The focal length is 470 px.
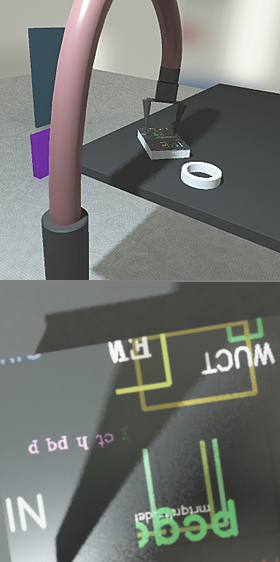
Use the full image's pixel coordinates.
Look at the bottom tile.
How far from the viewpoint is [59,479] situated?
0.491ft

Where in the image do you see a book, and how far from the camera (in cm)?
[202,482], 14.2 cm

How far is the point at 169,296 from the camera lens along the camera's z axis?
0.566ft

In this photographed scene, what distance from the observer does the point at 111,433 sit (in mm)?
147

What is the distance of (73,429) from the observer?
0.15 m

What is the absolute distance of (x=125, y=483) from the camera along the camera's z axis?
146 mm
